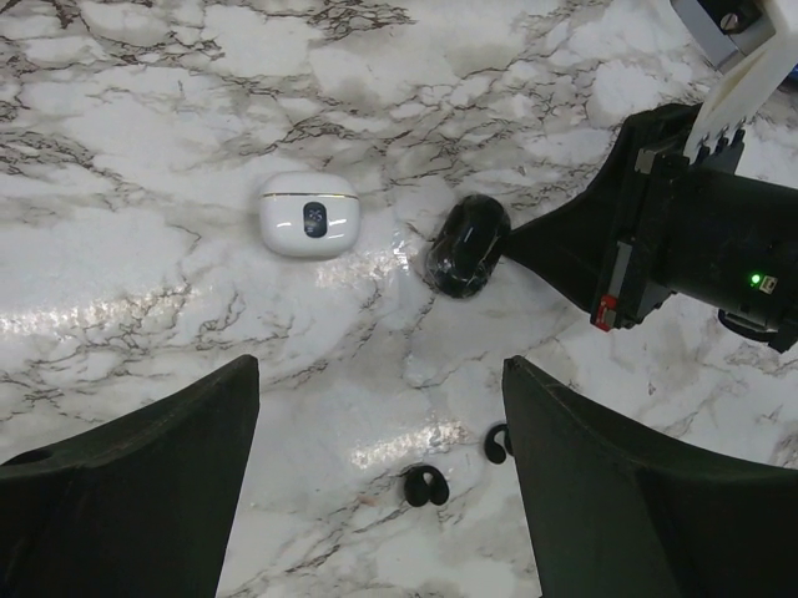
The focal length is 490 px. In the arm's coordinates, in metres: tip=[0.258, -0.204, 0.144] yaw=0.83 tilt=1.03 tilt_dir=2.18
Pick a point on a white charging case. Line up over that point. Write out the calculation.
White charging case: at (308, 208)
Where the gripper would land: (309, 365)
Error right in the picture ≈ -0.006 m
Error up in the picture ≈ 0.081 m
Picture right, in the arm's axes = (cos(yaw), sin(yaw)) = (cos(0.83), sin(0.83)) = (0.675, 0.738)
Picture up, in the arm's axes = (-sin(yaw), cos(yaw)) = (-0.738, 0.675)
Move = error right × picture right + error up × picture up = -0.006 × (0.675, 0.738) + 0.081 × (-0.738, 0.675) = (-0.064, 0.050) m
New position = tip + move = (0.258, -0.204) + (-0.064, 0.050) = (0.194, -0.154) m
Length of the move = √((-0.064)² + 0.050²) = 0.081 m
Already lined up (within 0.02 m)? 0.081 ≥ 0.02, so no
